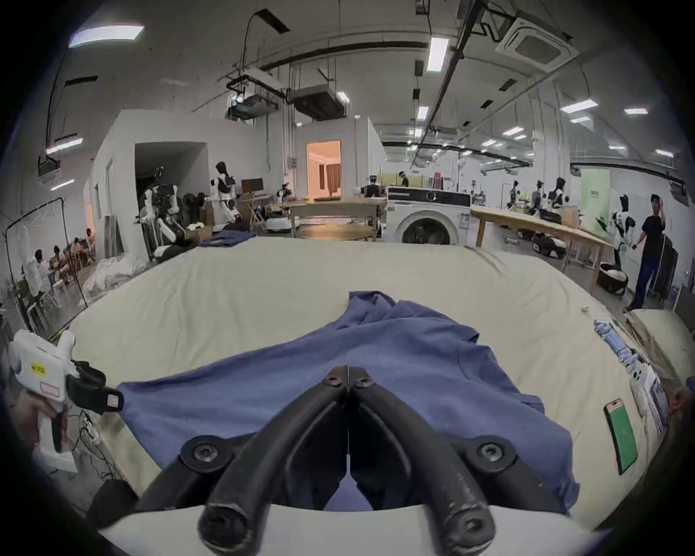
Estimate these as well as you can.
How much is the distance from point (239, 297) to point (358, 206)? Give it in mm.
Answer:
Close to 1174 millimeters.
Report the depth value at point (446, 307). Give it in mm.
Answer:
Looks like 428 millimeters.
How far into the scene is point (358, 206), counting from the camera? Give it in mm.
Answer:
Point (358, 206) sits about 1434 millimeters away.
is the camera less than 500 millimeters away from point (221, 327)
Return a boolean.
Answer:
true
